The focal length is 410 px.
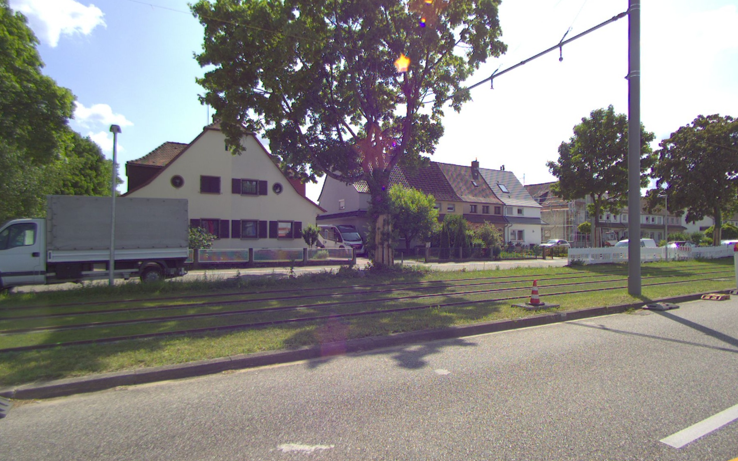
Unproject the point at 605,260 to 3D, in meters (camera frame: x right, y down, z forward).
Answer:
(14.71, 1.78, 25.18)

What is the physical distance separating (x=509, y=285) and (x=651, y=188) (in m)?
32.9

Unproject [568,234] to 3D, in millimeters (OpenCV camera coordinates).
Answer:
(26437, 536, 53623)

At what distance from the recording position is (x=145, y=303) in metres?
9.16

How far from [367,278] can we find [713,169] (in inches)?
1432

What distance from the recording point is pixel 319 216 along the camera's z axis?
143 feet

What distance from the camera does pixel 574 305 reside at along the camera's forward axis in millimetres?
8664

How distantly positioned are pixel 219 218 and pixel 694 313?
25.6 m

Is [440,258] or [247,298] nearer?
[247,298]

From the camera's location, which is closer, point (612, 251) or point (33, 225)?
point (33, 225)

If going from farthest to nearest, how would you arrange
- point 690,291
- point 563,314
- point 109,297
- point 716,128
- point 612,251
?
1. point 716,128
2. point 612,251
3. point 690,291
4. point 109,297
5. point 563,314

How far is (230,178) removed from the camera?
91.3ft

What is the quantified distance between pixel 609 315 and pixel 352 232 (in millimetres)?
28884

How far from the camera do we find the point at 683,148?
112ft

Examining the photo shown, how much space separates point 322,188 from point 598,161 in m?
27.3

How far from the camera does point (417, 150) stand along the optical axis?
22.9 m

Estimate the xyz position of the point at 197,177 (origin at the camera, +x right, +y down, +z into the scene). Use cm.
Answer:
(-1127, -336, 2678)

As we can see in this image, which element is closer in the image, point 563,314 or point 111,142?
point 563,314

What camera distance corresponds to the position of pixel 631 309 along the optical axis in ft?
29.6

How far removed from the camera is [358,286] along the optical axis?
12674 millimetres

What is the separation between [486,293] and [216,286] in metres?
7.95

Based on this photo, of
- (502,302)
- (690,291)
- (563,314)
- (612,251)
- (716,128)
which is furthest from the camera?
(716,128)

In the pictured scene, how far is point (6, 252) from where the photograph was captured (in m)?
11.3
